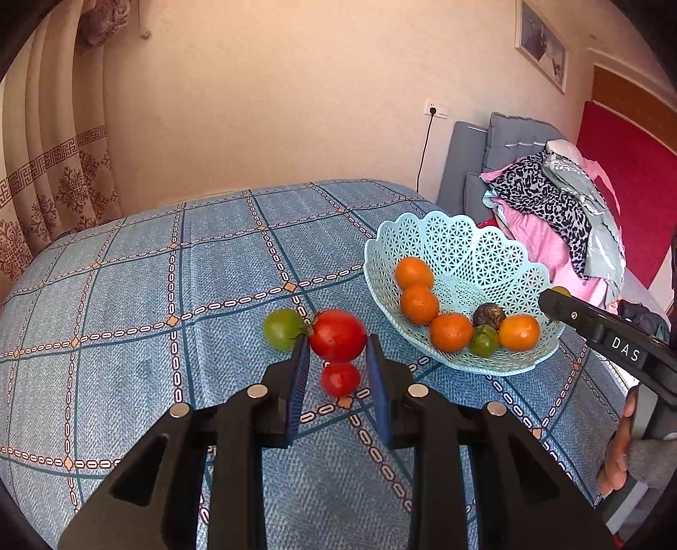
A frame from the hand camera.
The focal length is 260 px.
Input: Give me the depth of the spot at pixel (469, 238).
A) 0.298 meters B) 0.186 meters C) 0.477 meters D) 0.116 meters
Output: A
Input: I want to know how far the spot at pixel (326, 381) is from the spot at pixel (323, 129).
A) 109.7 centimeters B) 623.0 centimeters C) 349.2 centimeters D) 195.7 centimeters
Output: A
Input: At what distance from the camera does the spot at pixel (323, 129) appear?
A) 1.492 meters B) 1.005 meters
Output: B
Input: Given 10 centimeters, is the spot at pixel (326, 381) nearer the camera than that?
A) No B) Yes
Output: A
